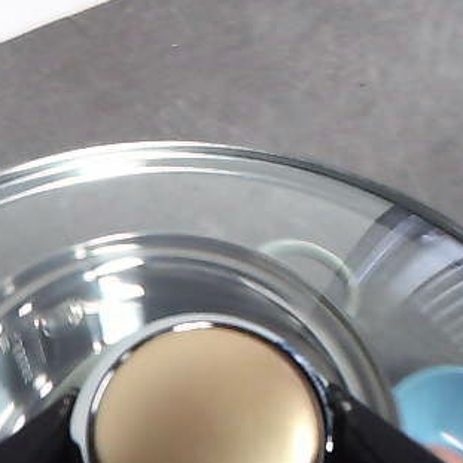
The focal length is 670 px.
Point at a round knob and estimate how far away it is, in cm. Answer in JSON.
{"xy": [209, 438], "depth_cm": 10.4}
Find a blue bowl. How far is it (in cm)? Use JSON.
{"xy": [456, 408], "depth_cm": 45.9}
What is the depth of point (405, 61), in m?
0.74
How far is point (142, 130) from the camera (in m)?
0.66
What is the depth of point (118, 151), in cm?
20.0
